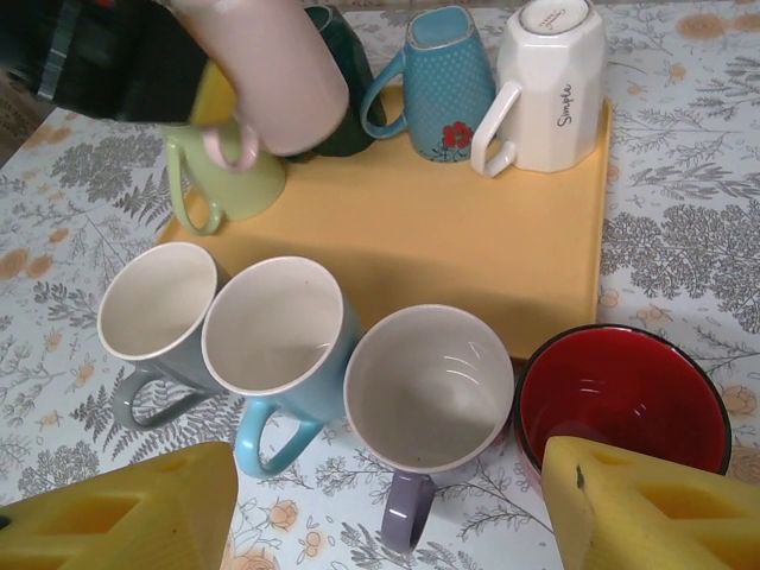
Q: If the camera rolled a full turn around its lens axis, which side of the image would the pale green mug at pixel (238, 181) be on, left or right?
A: left
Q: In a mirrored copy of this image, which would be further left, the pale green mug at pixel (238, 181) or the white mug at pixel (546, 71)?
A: the white mug
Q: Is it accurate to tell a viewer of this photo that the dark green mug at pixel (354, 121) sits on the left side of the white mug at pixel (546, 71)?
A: yes
